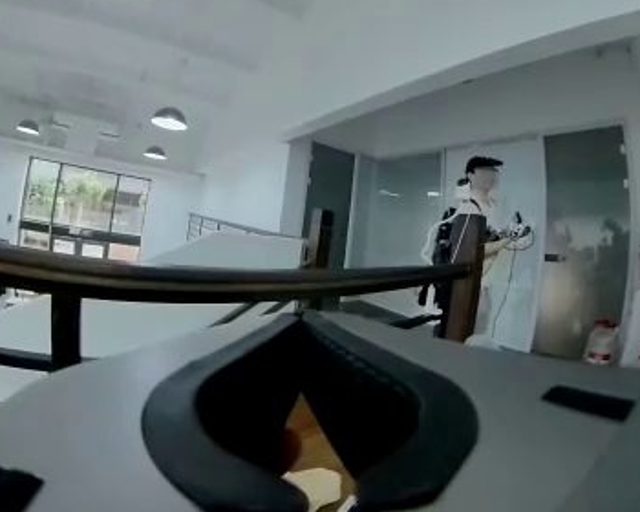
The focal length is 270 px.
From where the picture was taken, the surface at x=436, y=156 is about 3.5 metres away.
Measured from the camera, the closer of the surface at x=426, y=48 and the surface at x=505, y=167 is the surface at x=426, y=48.
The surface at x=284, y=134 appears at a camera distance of 3.0 metres.
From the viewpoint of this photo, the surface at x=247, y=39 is 2.9 metres away.
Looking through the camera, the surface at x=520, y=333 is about 2.8 metres away.
